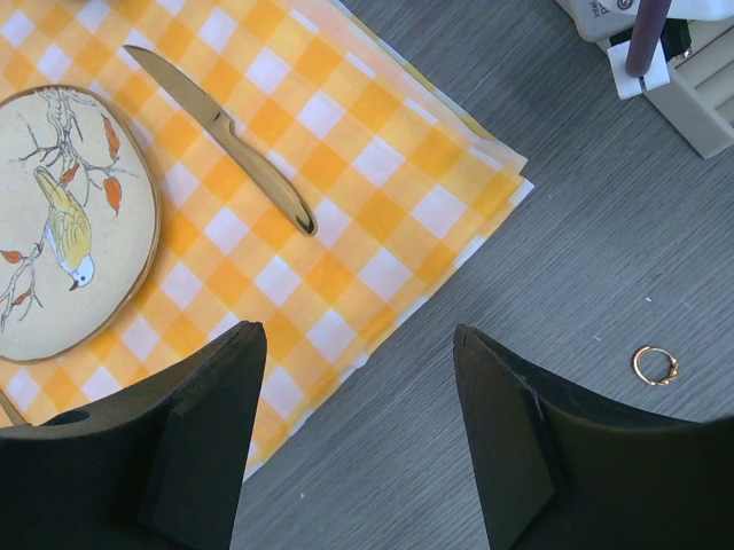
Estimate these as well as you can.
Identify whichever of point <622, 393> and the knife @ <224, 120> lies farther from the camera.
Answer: The knife @ <224, 120>.
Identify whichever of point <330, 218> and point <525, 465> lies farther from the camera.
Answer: Point <330, 218>.
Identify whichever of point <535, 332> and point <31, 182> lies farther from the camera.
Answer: Point <31, 182>.
